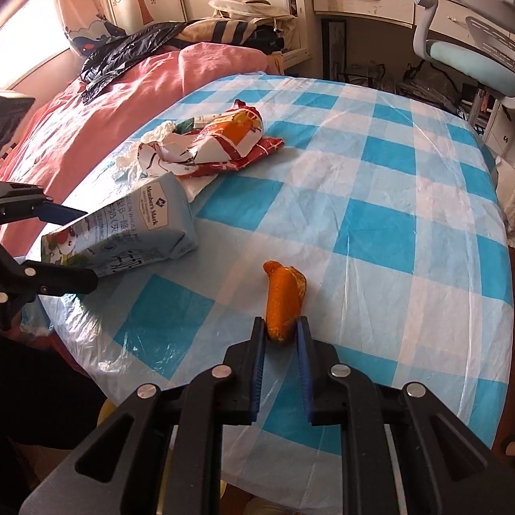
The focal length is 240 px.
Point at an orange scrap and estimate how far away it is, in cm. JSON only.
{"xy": [286, 290], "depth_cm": 12.5}
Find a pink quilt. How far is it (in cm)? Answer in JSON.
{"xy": [158, 84], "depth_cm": 34.6}
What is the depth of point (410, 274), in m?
0.139
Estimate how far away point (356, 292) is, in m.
0.137
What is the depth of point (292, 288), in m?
0.127
